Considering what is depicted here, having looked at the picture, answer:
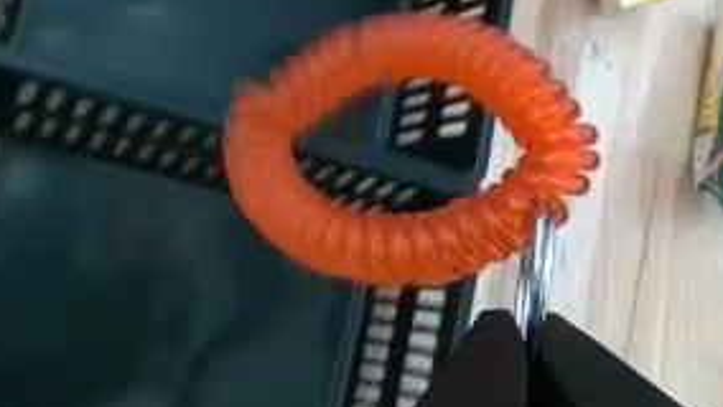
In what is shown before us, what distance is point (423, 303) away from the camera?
0.864 feet

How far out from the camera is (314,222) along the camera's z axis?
0.107 meters

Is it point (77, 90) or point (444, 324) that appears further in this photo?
point (444, 324)

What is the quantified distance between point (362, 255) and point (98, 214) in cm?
17.5

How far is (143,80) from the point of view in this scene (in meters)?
0.272

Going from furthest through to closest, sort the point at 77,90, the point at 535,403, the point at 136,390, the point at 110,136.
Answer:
1. the point at 136,390
2. the point at 110,136
3. the point at 77,90
4. the point at 535,403

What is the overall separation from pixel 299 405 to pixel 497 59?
198 mm

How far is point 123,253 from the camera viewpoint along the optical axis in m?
0.263

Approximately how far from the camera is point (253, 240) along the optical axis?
0.279m

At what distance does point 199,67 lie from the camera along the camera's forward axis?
279mm

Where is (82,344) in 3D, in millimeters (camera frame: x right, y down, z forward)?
(-83, 43, 257)

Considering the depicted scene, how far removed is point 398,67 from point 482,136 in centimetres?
15.3

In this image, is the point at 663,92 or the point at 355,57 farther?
the point at 663,92

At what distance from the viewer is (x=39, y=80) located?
21.1 centimetres

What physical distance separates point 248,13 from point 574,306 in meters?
0.170

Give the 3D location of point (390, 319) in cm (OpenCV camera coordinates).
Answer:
(1.0, 3.9, 27.6)

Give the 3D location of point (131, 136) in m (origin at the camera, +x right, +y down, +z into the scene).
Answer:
(-0.064, -0.019, 0.238)

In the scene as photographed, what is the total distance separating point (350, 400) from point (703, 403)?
171 millimetres

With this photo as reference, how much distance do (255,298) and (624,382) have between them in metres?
0.207

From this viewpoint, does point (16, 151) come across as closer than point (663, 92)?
Yes

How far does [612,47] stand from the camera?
350 millimetres

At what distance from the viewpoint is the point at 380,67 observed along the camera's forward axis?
0.111 m

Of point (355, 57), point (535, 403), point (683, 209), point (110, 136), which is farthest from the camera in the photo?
point (683, 209)
